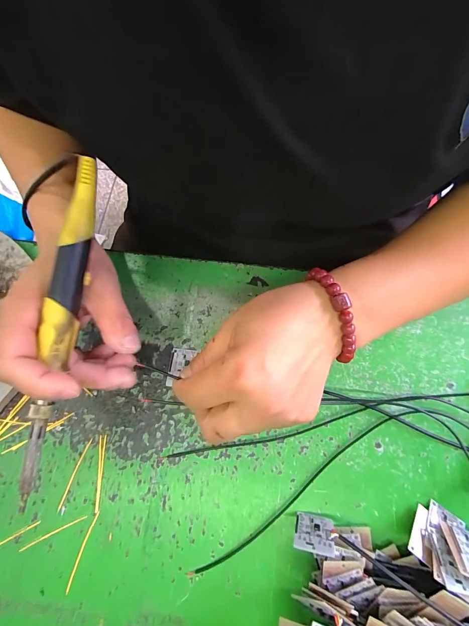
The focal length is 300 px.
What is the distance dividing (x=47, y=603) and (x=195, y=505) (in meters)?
0.119

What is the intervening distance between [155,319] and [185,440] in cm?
10.5

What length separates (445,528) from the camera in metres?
0.203

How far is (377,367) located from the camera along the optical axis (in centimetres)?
24.9

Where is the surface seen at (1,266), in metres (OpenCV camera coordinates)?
(-0.218, -0.044, 0.282)

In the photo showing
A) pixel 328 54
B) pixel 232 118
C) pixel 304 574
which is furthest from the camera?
pixel 304 574

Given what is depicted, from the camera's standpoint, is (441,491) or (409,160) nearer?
(409,160)

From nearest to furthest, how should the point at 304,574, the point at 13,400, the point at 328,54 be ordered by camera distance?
the point at 328,54, the point at 304,574, the point at 13,400

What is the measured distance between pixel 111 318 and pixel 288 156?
142 millimetres

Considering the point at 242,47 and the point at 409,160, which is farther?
the point at 409,160

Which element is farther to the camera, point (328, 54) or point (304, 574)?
point (304, 574)

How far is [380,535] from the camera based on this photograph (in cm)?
21.3

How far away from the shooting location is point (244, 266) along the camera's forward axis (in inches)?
11.16

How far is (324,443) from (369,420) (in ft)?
0.131

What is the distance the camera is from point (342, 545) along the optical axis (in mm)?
197

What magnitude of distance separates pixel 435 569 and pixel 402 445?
0.072 m

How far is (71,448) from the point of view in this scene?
0.790ft

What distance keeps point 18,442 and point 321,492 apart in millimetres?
242

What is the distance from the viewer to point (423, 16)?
4.29 inches

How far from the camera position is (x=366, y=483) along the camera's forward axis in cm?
22.3

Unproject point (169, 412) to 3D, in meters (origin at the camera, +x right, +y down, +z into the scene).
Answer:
(-0.053, 0.081, 0.247)

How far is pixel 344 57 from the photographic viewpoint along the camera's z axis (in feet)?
0.401

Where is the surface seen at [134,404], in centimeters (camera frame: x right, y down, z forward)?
(-8.2, 7.6, 25.0)
